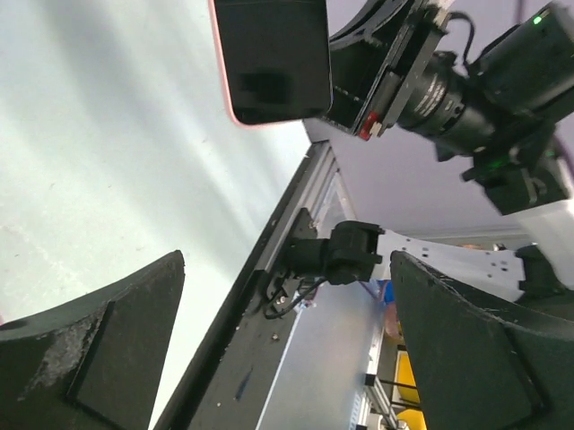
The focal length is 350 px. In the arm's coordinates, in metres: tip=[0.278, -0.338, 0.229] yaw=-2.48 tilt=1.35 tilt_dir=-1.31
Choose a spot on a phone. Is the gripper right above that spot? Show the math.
Phone: pixel (272, 42)
Where the gripper would land: (32, 278)
Gap right in the image ≈ 0.028 m
Gap up in the image ≈ 0.140 m
Image right, in the arm's axes = (cos(yaw), sin(yaw)) = (cos(-2.48), sin(-2.48)) = (-0.789, -0.614)
Image up, in the arm's axes = (-sin(yaw), cos(yaw)) = (0.614, -0.789)
Move = gap right × image right + gap up × image up = 0.028 × (-0.789, -0.614) + 0.140 × (0.614, -0.789) = (0.064, -0.128) m
Target = tip + move = (0.278, -0.338) + (0.064, -0.128) = (0.342, -0.466) m
Length of the move = √(0.064² + (-0.128)²) = 0.143 m
Lined up (within 0.02 m)? 0.143 ≥ 0.02, so no
